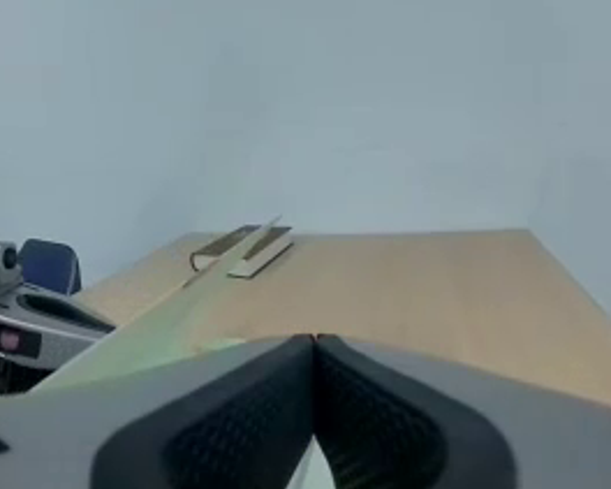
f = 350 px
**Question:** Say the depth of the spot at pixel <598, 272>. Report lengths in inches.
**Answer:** Estimated at 31.8 in.

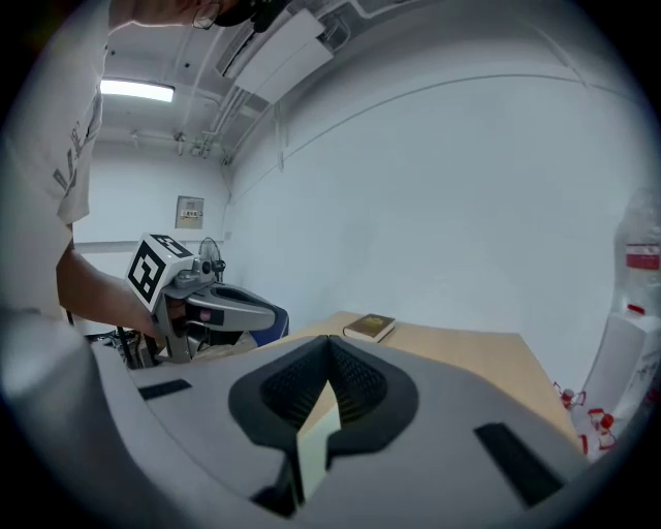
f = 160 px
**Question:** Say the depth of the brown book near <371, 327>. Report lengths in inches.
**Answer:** Estimated at 25.9 in.

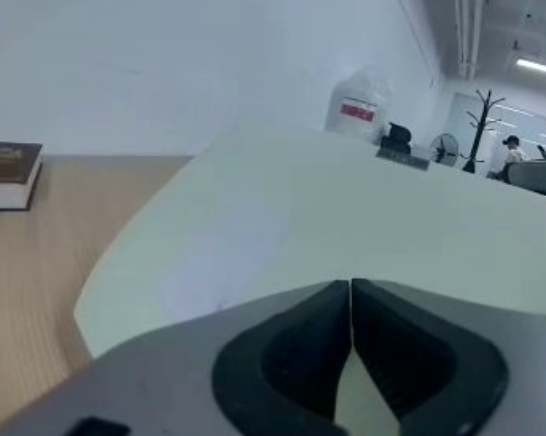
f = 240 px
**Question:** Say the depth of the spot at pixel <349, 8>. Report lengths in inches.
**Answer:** Estimated at 37.4 in.

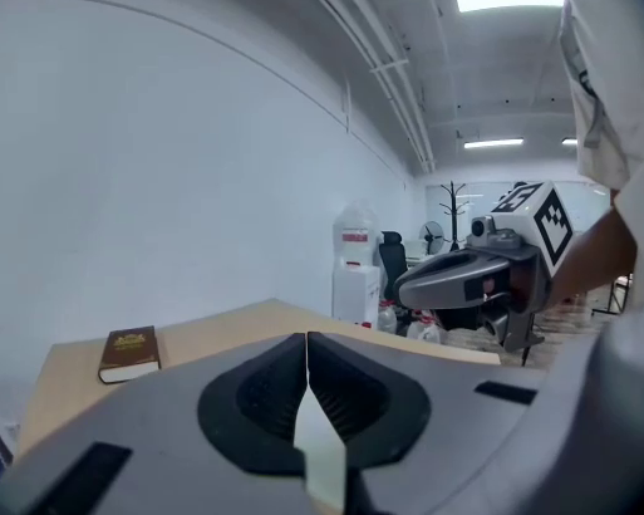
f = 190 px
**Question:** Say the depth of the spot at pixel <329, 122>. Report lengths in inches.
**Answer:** Estimated at 53.9 in.

